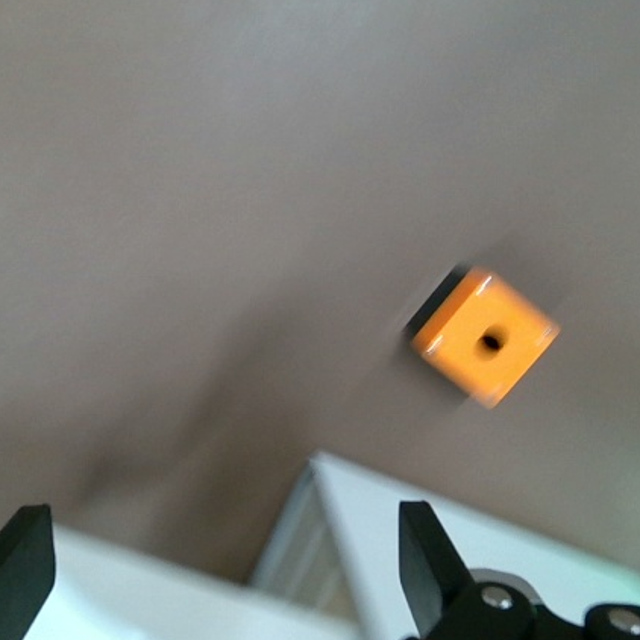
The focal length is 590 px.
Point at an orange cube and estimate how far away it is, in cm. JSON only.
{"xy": [475, 329], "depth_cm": 45.4}
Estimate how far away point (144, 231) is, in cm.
48.8
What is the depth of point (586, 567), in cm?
55.4
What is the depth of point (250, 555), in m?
0.56
